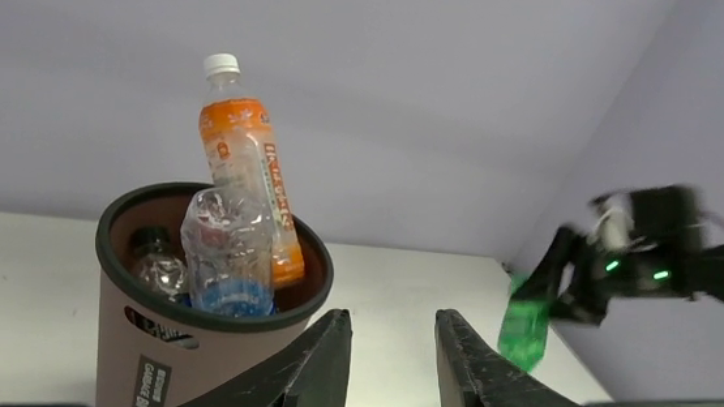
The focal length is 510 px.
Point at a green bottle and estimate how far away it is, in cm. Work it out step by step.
Position in the image: (525, 328)
Edge pixels: (499, 330), (546, 337)
Apparent size = √((546 - 499)² + (337 - 330)²) = 48 px
Actual size ≈ 6.0 cm
Depth = focal length × actual size / apparent size = 510 × 6.0 / 48 = 63.8 cm
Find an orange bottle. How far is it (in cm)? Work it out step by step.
Position in the image: (234, 124)
Edge pixels: (213, 179), (278, 163)
Apparent size = √((278 - 213)² + (179 - 163)²) = 67 px
Actual size ≈ 6.0 cm
Depth = focal length × actual size / apparent size = 510 × 6.0 / 67 = 45.7 cm
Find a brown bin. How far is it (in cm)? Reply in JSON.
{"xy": [148, 373], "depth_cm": 40.0}
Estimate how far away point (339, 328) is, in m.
0.133
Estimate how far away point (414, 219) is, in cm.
103.1
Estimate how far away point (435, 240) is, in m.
1.093
